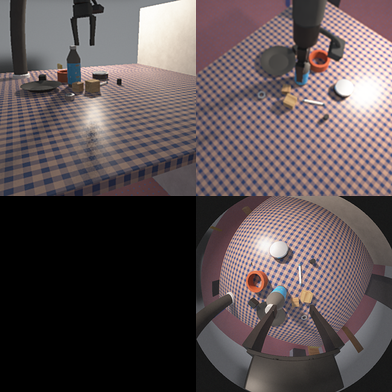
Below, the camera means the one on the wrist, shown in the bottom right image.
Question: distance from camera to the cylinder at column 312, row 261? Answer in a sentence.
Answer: Relative to the camera, the cylinder at column 312, row 261 sits at a depth of 26.0 centimeters.

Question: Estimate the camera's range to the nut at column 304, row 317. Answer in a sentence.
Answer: The camera's distance to the nut at column 304, row 317 comes out to 37.5 centimeters.

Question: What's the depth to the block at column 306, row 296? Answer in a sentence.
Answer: The block at column 306, row 296 has a depth from the camera of 29.1 centimeters.

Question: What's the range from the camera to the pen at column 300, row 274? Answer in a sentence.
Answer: By my estimate, the pen at column 300, row 274 is 29.3 centimeters from the camera.

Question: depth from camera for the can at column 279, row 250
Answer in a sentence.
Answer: The camera sees the can at column 279, row 250 at a depth of 23.3 centimeters.

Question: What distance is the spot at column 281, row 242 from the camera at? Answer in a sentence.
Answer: The spot at column 281, row 242 is at a depth of 22.2 centimeters.

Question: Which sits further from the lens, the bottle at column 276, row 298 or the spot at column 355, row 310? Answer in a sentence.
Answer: Of the spot at column 355, row 310 and the bottle at column 276, row 298, the one with the larger depth is the spot at column 355, row 310.

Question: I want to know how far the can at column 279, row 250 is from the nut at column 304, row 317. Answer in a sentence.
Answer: The can at column 279, row 250 and the nut at column 304, row 317 are 37.3 centimeters apart.

